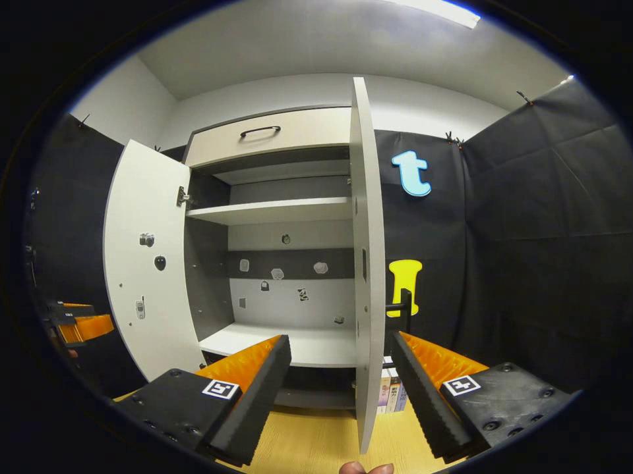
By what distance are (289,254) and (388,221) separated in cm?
42.4

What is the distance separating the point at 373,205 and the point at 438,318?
874mm

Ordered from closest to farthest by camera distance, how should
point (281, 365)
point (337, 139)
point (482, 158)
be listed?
point (281, 365), point (337, 139), point (482, 158)

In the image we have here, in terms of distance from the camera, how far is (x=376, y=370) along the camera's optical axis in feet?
0.511

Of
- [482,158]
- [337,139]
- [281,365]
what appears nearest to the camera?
[281,365]

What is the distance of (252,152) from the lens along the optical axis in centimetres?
40.1

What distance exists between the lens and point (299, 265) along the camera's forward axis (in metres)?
0.647

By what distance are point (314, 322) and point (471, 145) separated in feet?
3.700

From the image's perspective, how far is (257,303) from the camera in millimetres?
653

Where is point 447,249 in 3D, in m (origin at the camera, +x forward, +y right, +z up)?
(0.727, 0.563, -0.052)

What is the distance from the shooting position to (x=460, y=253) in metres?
0.713

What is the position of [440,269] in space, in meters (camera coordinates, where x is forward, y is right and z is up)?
(0.730, 0.530, -0.152)

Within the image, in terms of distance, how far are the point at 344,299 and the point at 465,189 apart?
2.536ft

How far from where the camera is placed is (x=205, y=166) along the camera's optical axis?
44.8 centimetres

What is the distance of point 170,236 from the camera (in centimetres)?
40.9

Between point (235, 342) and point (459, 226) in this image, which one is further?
point (459, 226)

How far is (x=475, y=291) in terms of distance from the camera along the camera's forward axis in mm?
623

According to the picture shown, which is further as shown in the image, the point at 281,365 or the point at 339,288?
the point at 339,288

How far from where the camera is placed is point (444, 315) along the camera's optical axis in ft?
2.338

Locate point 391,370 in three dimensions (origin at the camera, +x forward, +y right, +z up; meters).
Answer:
(0.409, 0.203, -0.428)

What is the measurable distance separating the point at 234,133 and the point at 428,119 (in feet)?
3.258

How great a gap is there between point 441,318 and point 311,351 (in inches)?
26.16

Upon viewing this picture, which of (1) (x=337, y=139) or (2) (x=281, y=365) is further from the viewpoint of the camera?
(1) (x=337, y=139)
